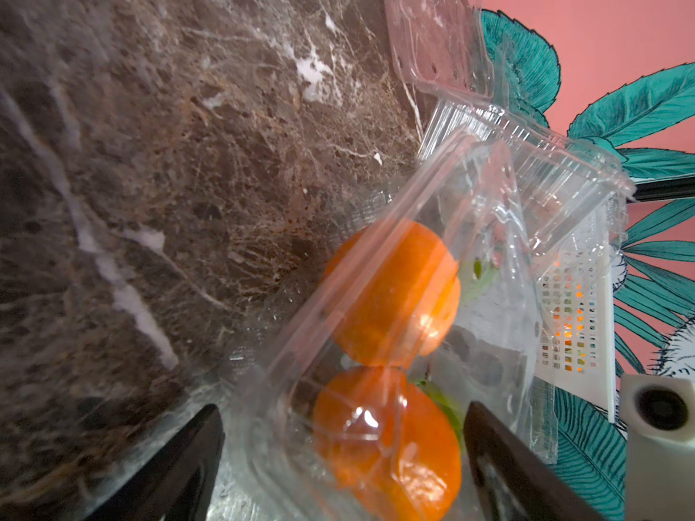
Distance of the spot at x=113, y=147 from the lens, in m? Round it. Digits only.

0.09

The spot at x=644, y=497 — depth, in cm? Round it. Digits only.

15

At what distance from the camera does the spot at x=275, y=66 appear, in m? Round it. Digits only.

0.13

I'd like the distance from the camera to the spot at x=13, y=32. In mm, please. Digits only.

72

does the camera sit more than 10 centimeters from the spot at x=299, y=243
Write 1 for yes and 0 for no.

1

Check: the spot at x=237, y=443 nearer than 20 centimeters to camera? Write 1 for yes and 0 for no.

1

